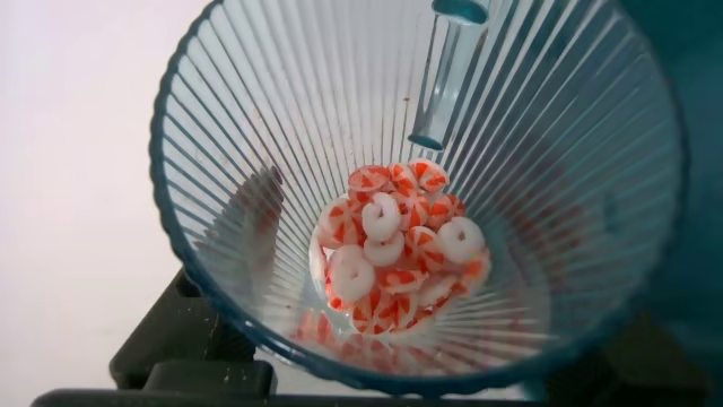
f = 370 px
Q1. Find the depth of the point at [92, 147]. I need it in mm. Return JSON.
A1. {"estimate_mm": 239}

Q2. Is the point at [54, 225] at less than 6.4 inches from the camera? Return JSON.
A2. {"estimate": false}

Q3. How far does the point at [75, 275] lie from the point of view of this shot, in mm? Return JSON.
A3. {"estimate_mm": 239}

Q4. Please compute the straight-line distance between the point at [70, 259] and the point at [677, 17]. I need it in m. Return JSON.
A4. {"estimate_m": 0.380}

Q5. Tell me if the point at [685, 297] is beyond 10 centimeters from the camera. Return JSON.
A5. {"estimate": true}

